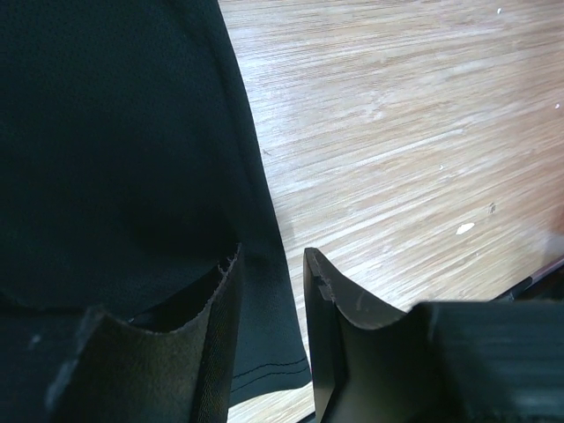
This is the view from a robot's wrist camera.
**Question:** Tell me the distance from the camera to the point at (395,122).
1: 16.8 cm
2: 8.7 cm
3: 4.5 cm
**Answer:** 1

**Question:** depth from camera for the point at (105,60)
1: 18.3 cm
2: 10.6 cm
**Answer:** 2

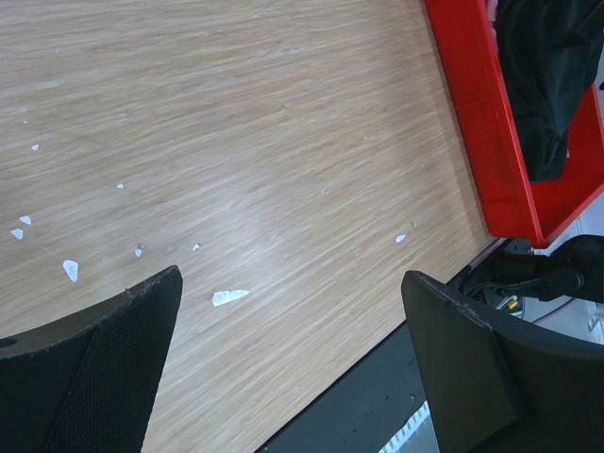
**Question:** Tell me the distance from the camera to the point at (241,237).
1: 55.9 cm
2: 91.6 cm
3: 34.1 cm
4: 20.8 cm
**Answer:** 3

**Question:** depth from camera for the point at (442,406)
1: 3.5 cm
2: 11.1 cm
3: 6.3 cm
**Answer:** 2

